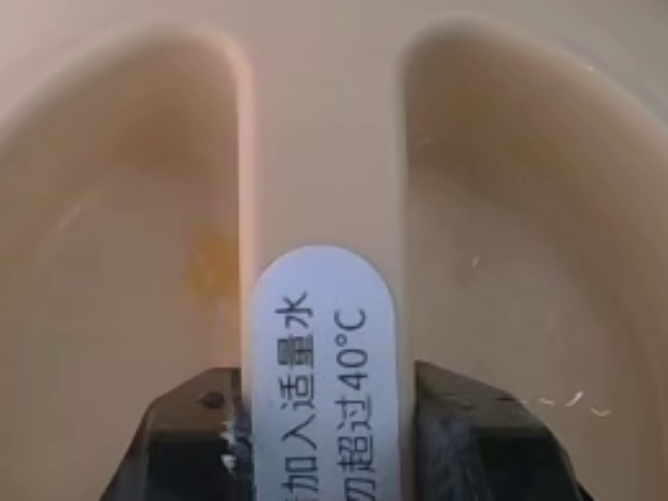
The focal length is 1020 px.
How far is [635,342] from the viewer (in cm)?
12.4

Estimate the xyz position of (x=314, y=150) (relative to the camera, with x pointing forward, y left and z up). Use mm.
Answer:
(105, 2, 10)

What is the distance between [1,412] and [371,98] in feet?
0.181

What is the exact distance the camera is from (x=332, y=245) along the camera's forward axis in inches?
3.88

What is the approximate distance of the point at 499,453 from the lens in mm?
78

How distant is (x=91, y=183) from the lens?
0.398ft

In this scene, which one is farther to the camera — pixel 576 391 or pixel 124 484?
pixel 576 391

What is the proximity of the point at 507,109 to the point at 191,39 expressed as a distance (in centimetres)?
3.7

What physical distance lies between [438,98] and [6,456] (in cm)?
6.5

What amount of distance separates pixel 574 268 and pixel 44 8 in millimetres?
70

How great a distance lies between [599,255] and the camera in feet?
0.412

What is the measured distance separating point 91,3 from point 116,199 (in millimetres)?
23

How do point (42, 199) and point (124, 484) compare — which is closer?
point (124, 484)

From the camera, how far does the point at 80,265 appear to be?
0.121m

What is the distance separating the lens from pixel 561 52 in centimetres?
11.5

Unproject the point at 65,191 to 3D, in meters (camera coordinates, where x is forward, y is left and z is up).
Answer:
(0.120, 0.032, 0.007)

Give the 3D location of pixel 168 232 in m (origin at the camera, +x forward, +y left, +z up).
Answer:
(0.123, 0.020, 0.002)

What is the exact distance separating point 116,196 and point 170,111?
13mm

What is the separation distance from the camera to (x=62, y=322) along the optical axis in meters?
0.119

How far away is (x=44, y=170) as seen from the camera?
0.116m

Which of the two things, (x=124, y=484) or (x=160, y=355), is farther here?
(x=160, y=355)
